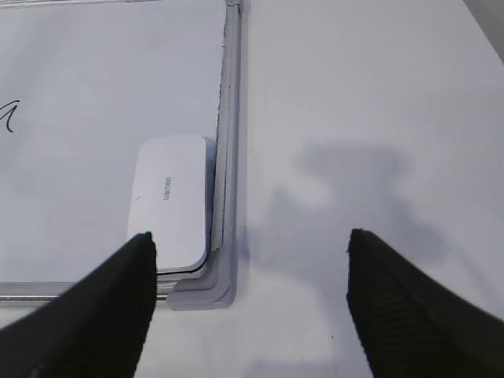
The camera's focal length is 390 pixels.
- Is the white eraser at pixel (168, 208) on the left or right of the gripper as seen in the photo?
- Left
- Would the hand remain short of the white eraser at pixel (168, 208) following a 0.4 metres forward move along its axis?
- Nope
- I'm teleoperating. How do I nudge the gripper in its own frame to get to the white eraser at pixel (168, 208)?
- Left: 0.064 metres, down: 0.084 metres, forward: 0.182 metres
